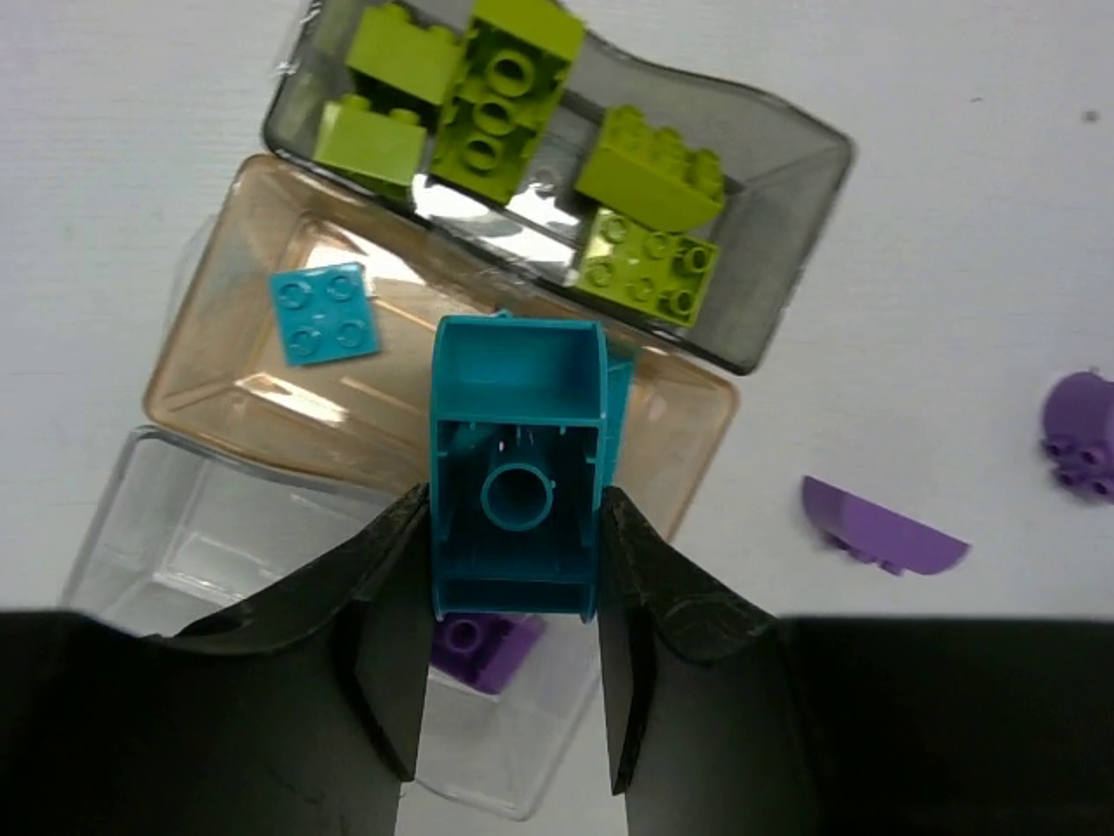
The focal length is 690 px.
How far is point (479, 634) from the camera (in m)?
0.26
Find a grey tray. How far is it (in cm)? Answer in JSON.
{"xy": [787, 216], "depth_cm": 22.5}
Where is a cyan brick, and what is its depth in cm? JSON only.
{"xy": [516, 410], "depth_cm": 13.4}
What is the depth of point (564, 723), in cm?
23.7
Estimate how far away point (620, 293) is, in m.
0.25
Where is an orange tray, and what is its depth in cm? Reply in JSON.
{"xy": [216, 340], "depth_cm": 21.7}
